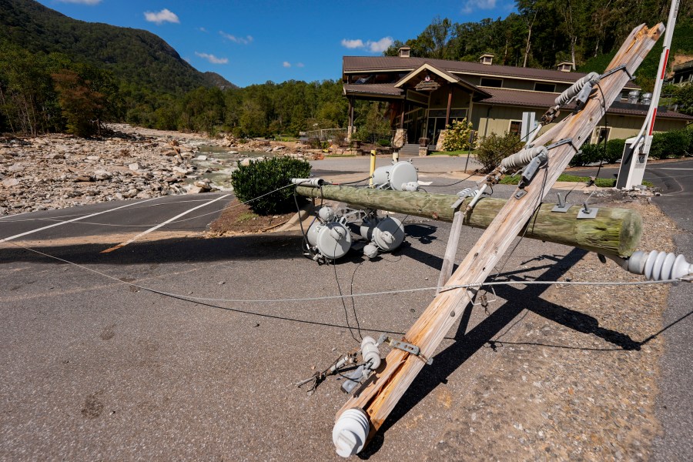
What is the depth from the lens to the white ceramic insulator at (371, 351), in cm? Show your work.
Edge pixels: (367, 336), (373, 370)
Physical size across the view ≈ 32.4 cm
Size in the image = √((373 − 367)² + (370 − 336)²) = 35 px
Focal length ≈ 300 px
Depth = focal length × physical size / size in the image = 300 × 32.4 / 35 = 277.7 cm
